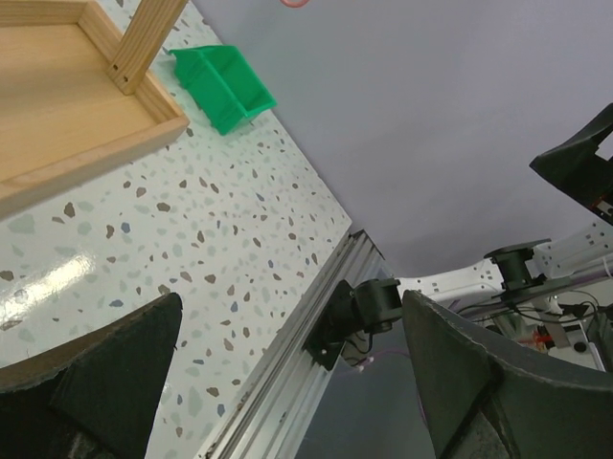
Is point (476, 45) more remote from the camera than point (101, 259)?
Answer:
yep
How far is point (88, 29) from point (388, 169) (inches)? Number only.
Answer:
24.3
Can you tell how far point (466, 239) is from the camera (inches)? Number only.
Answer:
33.9
